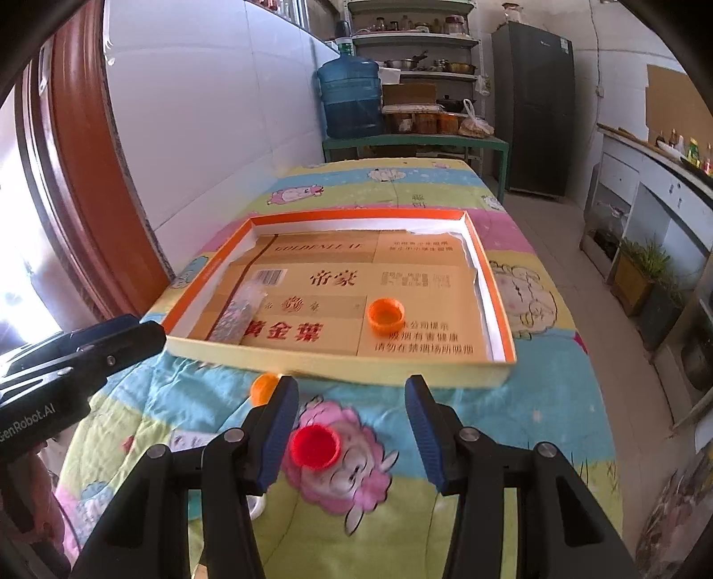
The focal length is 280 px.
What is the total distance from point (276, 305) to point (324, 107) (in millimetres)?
1129

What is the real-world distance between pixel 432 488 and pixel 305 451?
81 mm

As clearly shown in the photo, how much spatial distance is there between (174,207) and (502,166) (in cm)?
121.0

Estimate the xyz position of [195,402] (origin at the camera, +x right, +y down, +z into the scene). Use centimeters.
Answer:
(-12.9, 7.5, 19.0)

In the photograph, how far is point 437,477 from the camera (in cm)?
6.7

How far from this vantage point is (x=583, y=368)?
16.7 centimetres

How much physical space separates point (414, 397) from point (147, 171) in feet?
1.379

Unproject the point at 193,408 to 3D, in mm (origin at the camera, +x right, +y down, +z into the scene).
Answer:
(-130, 79, 186)

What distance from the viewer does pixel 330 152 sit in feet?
3.494

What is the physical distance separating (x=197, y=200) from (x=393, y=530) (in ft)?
1.632

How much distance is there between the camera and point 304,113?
31.16 inches

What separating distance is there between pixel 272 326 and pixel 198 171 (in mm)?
342

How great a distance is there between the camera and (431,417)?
0.085 metres

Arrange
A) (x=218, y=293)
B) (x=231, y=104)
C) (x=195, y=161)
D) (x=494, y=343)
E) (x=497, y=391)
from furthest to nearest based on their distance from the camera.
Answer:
1. (x=231, y=104)
2. (x=195, y=161)
3. (x=218, y=293)
4. (x=494, y=343)
5. (x=497, y=391)

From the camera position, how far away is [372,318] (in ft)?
0.740

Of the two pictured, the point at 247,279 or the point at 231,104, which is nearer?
the point at 247,279

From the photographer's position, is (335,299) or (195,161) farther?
(195,161)

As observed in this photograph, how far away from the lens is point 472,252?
274mm

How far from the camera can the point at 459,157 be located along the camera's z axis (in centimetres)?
156.2

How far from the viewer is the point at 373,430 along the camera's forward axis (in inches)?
6.40

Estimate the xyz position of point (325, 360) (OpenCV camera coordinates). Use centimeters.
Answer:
(-1.8, 3.2, 17.6)

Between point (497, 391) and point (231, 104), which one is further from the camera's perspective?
point (231, 104)

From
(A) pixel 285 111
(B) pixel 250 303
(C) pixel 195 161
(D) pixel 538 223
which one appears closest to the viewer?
(B) pixel 250 303
